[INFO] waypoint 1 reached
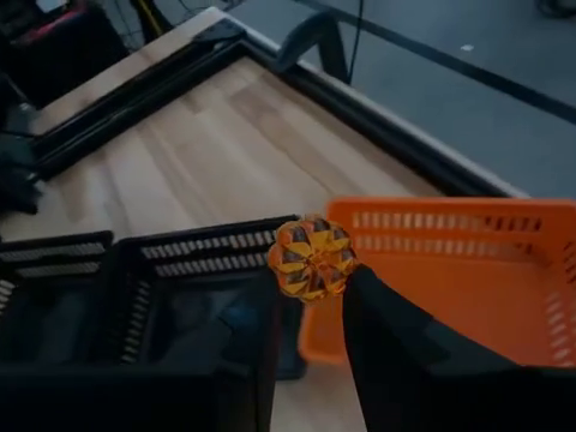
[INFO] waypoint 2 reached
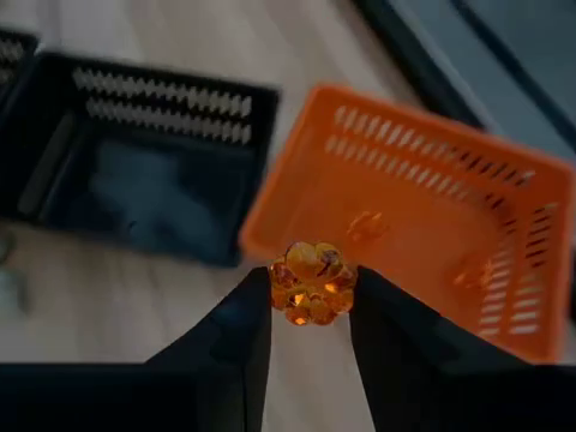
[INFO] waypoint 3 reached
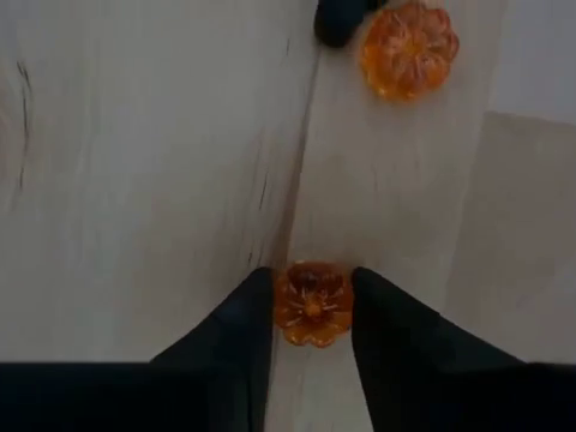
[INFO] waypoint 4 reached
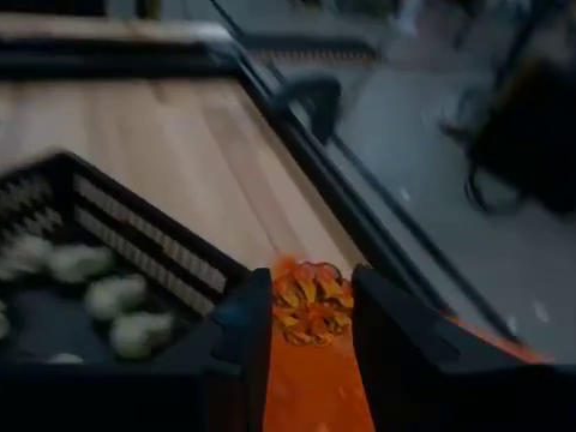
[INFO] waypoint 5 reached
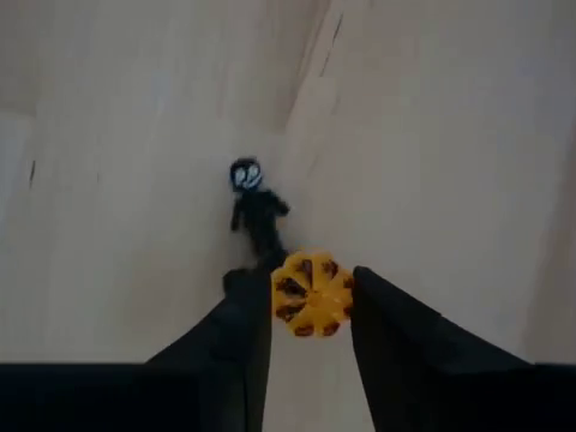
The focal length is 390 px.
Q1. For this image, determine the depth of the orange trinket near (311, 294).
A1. That's 10 cm.

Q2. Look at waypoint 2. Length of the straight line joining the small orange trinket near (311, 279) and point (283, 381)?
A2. Somewhere around 14 cm.

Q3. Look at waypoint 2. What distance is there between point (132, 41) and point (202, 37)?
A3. About 6 cm, straight-line.

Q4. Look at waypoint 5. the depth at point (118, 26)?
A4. Roughly 15 cm.

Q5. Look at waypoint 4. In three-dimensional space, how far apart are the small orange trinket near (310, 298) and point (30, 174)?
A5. Best guess: 20 cm.

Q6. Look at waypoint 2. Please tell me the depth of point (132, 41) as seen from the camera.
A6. Depth: 31 cm.

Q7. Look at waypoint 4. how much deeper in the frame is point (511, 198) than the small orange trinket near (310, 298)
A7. That's about 199 cm.

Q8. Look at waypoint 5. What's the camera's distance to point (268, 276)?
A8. Its depth is about 10 cm.

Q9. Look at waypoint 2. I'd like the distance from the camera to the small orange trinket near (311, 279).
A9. 10 cm from the camera.

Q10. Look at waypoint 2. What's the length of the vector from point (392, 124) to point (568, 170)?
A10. About 10 cm, straight-line.

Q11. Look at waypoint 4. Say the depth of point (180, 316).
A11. About 23 cm from the camera.

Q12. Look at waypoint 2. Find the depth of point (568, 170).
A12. Estimated at 21 cm.

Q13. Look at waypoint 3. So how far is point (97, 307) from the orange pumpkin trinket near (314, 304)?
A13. Looks like 6 cm.

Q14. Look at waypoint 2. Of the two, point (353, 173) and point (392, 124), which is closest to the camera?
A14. Point (392, 124), I think.

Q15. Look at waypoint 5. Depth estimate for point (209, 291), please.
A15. Roughly 14 cm from the viewpoint.

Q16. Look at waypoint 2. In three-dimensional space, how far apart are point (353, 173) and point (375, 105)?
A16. Around 6 cm.

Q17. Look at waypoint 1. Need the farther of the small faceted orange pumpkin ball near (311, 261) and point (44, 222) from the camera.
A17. Point (44, 222) is farther.

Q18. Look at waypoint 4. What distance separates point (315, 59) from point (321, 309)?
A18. The distance is about 319 cm.

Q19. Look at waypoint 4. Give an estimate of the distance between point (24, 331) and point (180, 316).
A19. approx 8 cm

